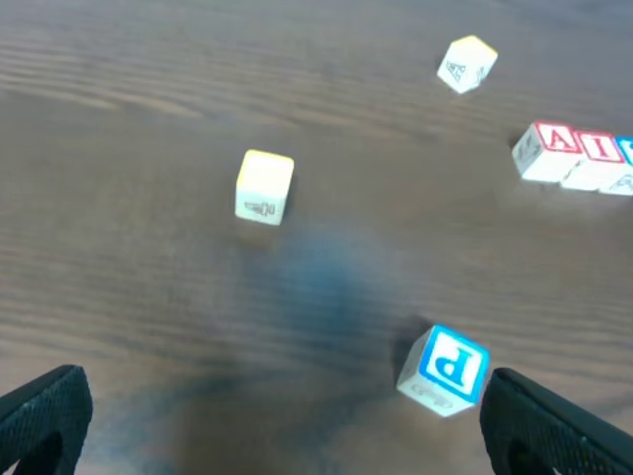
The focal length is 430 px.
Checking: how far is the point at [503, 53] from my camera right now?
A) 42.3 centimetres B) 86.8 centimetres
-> A) 42.3 centimetres
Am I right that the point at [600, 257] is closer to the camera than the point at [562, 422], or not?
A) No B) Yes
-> A) No
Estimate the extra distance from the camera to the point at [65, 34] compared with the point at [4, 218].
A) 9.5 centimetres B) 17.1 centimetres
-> A) 9.5 centimetres
